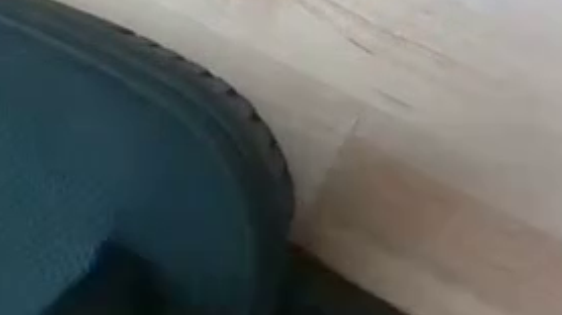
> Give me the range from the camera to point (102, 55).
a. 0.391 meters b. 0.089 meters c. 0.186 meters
b
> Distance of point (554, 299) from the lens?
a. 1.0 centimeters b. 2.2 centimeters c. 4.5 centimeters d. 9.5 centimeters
d
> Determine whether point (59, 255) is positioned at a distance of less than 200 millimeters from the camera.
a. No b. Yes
b
